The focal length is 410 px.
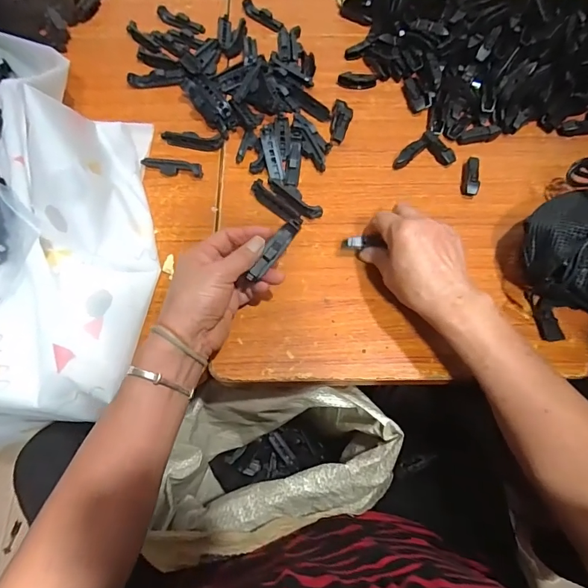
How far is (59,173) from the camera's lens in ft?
1.240

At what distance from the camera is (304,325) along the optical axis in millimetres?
427

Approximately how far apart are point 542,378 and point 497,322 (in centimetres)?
5.4

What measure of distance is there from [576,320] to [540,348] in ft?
0.180

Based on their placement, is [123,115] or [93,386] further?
[123,115]

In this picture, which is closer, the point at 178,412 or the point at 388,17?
the point at 178,412

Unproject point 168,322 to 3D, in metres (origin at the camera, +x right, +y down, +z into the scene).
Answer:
(-0.104, 0.024, 0.338)

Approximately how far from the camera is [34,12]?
1.947 ft

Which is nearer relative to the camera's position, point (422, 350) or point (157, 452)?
point (157, 452)

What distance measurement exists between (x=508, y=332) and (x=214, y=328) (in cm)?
25.0

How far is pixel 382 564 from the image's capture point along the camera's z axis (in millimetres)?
307

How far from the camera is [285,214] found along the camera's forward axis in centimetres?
46.7

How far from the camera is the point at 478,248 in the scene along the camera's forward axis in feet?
1.542

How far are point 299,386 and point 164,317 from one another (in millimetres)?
199

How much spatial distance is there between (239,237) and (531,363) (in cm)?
28.1

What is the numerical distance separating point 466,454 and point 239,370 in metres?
0.282

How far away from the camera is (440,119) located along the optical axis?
1.721 feet

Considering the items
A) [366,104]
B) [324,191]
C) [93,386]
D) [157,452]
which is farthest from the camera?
[366,104]

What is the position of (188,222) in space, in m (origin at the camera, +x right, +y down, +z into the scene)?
(-0.124, -0.084, 0.477)

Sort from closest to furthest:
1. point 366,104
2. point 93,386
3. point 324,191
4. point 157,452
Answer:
point 157,452 < point 93,386 < point 324,191 < point 366,104

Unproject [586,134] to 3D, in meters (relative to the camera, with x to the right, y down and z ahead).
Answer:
(0.382, -0.209, 0.532)

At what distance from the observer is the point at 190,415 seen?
0.513 metres

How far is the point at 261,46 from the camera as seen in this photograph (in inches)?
22.21
